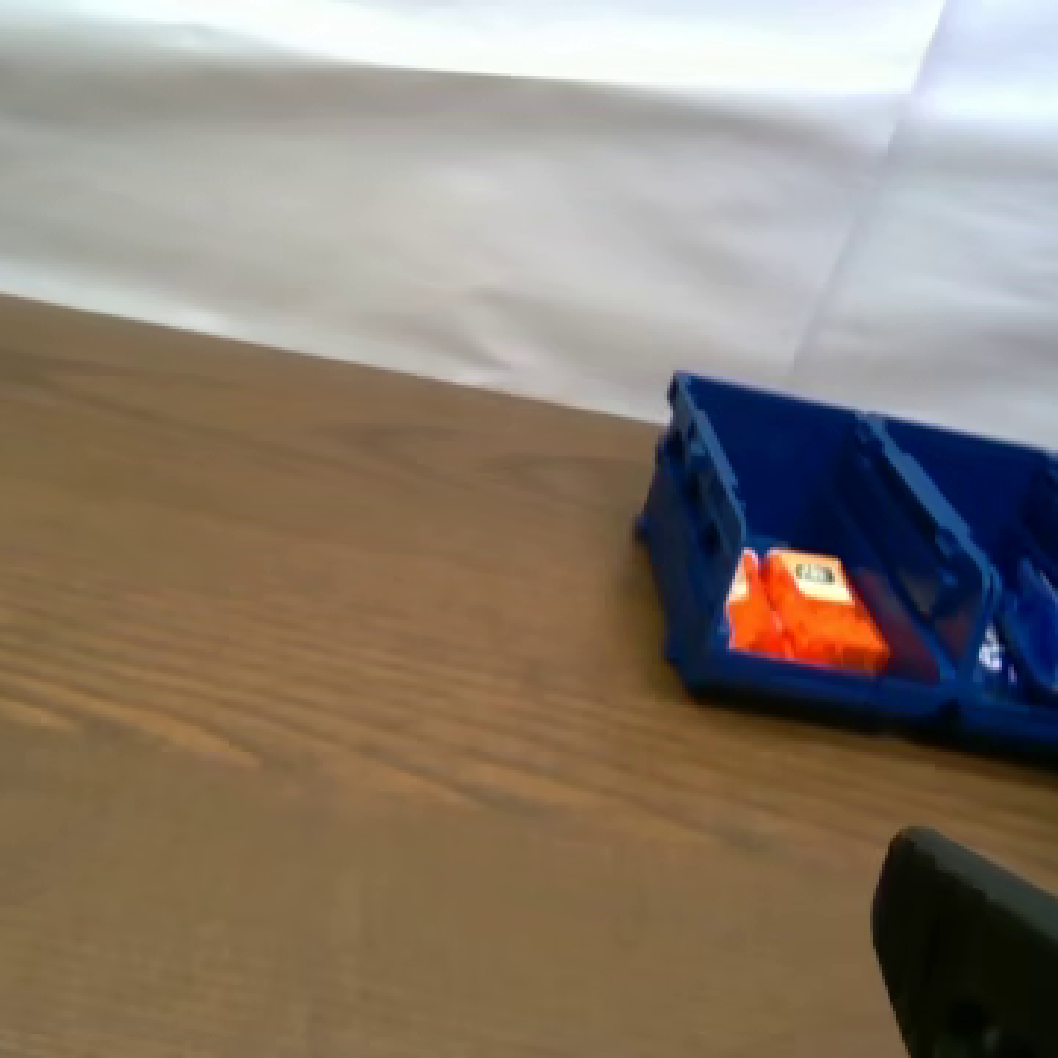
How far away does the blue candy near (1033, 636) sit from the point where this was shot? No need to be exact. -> Maybe 16 inches.
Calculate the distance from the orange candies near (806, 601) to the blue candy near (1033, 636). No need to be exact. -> About 4 inches apart.
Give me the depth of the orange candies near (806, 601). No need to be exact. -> I'd estimate 16 inches.
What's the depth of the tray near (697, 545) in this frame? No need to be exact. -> It's about 16 inches away.
